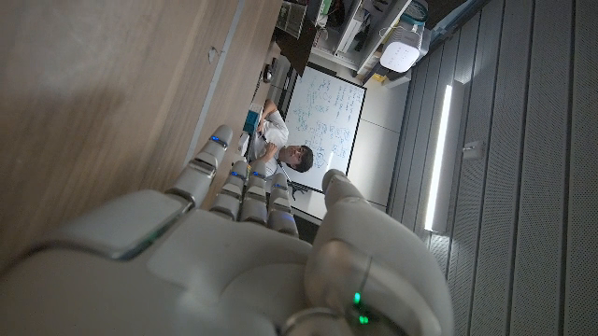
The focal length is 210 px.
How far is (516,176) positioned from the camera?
4.152ft

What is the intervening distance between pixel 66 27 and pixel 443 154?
2.116 metres

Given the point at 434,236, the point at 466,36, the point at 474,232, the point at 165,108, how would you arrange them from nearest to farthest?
the point at 165,108
the point at 474,232
the point at 434,236
the point at 466,36

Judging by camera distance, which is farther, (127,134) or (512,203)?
(512,203)

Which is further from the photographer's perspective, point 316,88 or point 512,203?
point 316,88

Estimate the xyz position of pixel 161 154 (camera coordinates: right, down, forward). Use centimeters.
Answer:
(-12.4, -1.6, 19.1)

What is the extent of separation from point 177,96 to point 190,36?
49mm

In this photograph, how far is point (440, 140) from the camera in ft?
5.792

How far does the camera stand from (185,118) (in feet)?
0.709

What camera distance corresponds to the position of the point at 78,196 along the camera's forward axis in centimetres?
11.6

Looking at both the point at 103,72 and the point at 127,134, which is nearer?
the point at 103,72

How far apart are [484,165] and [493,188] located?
0.572 ft

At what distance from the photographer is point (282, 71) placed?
212.8cm

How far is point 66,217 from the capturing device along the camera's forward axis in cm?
11.3

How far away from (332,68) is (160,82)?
2712mm

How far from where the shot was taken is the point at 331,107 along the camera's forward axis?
7.189ft

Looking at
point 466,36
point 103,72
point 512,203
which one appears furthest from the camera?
point 466,36

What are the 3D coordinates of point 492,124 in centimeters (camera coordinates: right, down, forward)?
(143.7, -32.6, 150.3)

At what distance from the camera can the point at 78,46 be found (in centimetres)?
9.4

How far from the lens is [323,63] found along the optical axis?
8.373 feet

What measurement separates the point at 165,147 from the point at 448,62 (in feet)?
9.219

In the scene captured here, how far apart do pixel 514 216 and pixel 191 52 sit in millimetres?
1763

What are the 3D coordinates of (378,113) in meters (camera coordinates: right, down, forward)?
(1.060, -0.697, 2.614)
